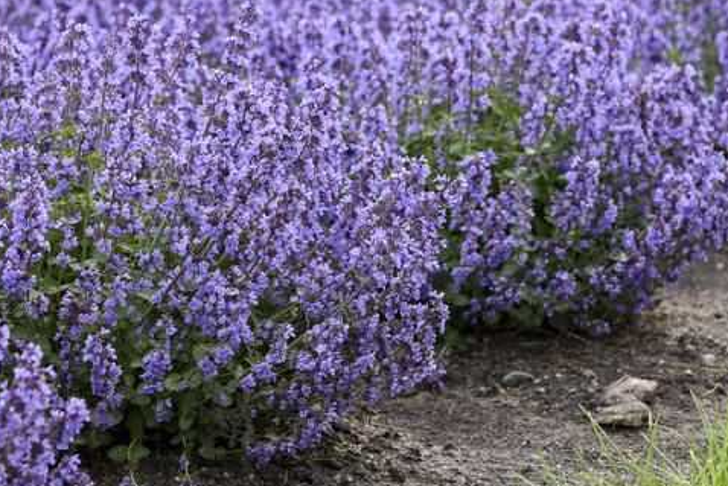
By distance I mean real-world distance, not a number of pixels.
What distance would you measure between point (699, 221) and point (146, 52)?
1.32 m

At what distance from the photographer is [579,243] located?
12.7 ft

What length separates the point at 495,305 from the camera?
12.6 feet

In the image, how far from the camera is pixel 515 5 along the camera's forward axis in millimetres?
4044

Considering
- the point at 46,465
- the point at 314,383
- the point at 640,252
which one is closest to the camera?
the point at 46,465

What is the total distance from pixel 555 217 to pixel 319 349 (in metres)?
0.85

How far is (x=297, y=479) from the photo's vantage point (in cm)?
341

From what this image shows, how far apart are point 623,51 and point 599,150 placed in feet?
1.23

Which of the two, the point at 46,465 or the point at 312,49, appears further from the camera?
the point at 312,49

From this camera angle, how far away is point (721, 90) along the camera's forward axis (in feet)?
14.4

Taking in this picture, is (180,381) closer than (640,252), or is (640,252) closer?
(180,381)

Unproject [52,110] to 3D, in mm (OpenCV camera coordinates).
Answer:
(-627, -267, 3368)

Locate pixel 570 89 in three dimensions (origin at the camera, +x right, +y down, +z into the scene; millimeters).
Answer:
(478, -356, 3897)

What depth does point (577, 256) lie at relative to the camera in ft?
13.0

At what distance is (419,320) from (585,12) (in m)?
1.25

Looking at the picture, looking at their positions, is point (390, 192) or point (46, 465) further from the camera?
point (390, 192)

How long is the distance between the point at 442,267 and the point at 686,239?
711 millimetres

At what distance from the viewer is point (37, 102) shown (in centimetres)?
347

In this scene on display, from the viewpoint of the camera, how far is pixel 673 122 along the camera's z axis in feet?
13.1

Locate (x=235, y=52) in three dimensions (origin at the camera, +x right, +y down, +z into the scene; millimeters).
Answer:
(-270, -400, 3519)

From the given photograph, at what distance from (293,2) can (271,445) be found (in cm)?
159

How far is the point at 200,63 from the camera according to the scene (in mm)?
3969

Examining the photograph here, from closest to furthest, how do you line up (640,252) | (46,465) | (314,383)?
(46,465), (314,383), (640,252)
